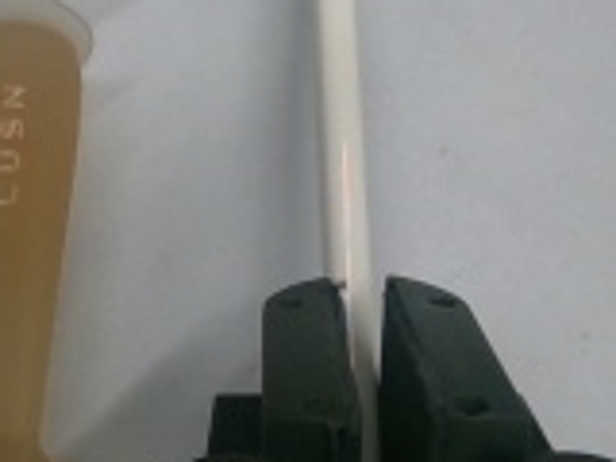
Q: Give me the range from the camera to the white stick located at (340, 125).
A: 13.4 centimetres
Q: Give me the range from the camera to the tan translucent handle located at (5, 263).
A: 11.4 centimetres
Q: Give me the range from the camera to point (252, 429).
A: 8.5 centimetres
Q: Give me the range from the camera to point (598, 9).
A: 17.1 centimetres
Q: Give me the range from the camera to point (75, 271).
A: 13.0 centimetres
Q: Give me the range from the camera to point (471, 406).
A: 7.7 centimetres
